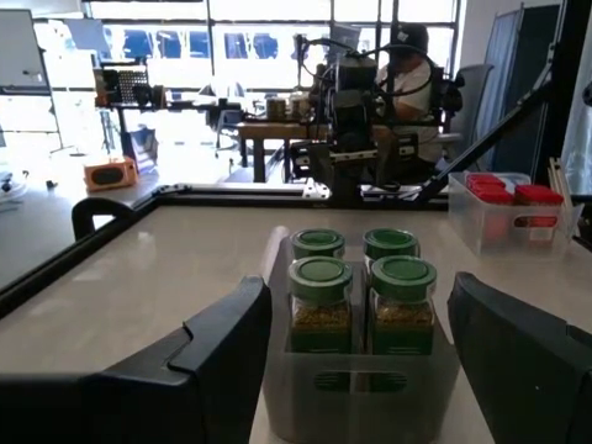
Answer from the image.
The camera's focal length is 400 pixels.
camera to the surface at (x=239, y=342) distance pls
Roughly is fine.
It's roughly 8 centimetres from the lens.

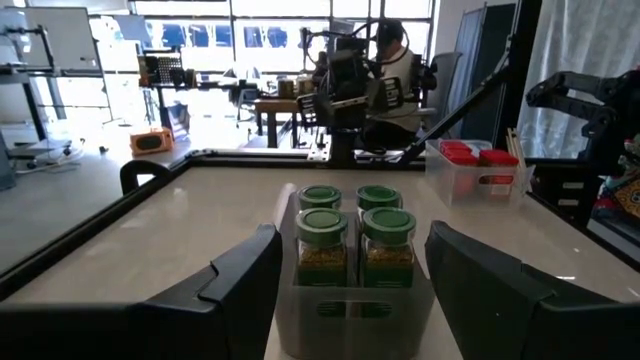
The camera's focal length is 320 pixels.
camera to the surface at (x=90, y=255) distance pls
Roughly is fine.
It's roughly 47 centimetres from the lens.

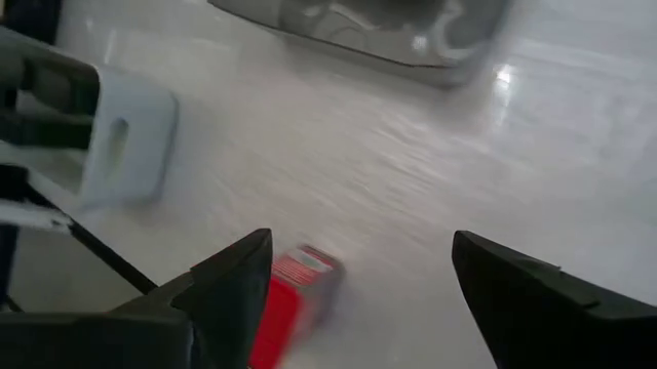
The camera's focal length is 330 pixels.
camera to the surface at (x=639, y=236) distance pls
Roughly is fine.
It's roughly 20 centimetres from the lens.

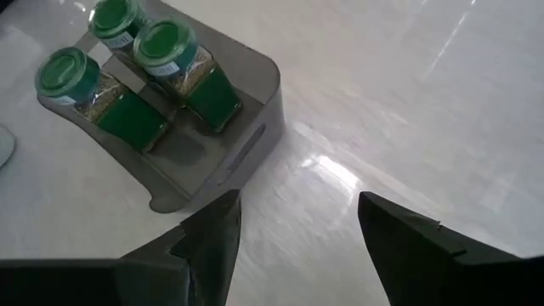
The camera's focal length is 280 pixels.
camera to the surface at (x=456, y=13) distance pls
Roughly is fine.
It's roughly 28 centimetres from the lens.

